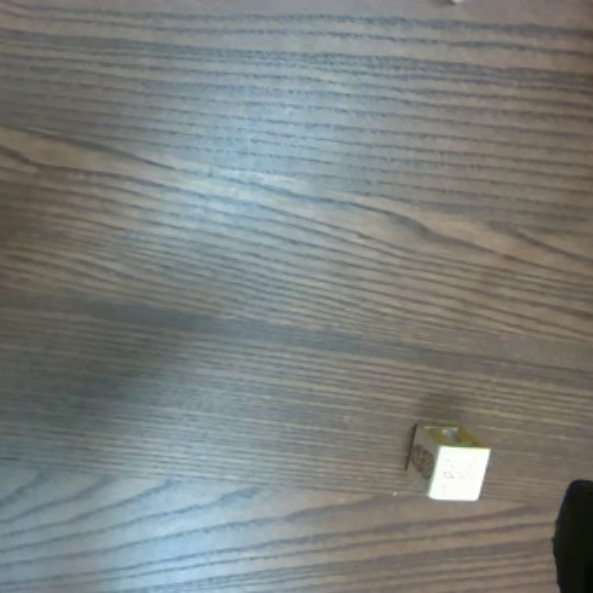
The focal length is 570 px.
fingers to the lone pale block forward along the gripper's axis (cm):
15.9
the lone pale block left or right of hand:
right
